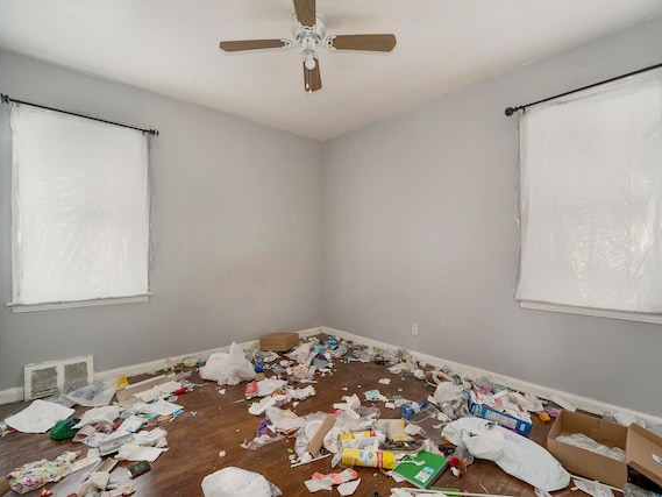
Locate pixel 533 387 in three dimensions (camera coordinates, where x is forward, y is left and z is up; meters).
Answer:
(2.38, -1.58, -1.08)

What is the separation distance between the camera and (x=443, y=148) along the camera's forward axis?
3001 mm

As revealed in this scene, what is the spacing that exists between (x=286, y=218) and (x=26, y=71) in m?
2.52

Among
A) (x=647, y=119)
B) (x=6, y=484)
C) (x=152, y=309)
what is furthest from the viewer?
(x=152, y=309)

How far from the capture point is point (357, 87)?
290 cm

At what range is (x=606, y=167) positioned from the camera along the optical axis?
2.04m

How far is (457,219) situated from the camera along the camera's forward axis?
2891 mm

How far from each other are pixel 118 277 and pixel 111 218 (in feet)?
1.72

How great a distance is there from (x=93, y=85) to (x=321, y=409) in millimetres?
3268

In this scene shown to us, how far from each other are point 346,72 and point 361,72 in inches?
5.0

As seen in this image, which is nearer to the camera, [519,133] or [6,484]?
[6,484]

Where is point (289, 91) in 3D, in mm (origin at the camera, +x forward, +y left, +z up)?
(3001, 389, 1484)

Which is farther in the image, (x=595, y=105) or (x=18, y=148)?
(x=18, y=148)

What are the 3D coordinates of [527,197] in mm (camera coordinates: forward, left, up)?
(2418, -1557, 404)

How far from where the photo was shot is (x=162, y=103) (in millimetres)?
3137

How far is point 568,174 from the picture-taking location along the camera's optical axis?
7.22 ft

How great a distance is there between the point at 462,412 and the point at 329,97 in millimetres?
2928

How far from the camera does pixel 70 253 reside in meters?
2.67

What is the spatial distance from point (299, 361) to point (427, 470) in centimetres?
177

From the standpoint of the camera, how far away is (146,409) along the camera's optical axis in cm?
232

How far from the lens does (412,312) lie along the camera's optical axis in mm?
3273

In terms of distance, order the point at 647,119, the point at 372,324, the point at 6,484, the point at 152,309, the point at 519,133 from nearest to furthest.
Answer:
the point at 6,484
the point at 647,119
the point at 519,133
the point at 152,309
the point at 372,324

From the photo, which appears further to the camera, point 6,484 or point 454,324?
point 454,324
